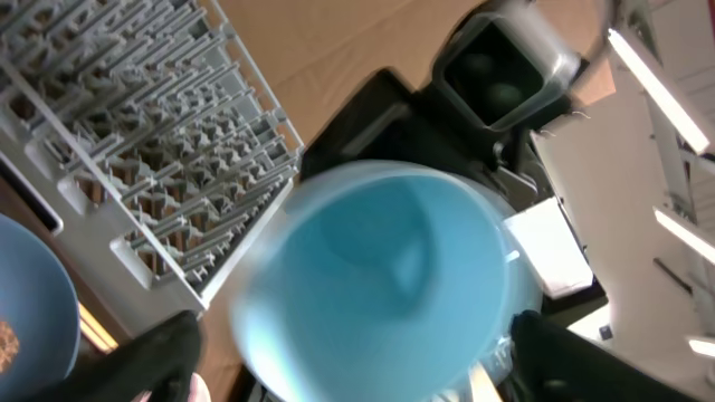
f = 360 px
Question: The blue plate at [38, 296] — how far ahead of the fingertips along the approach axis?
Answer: About 169 mm.

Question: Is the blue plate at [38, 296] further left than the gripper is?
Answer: Yes.

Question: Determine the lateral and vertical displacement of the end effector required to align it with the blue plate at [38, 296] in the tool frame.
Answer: 276 mm to the left / 137 mm down.

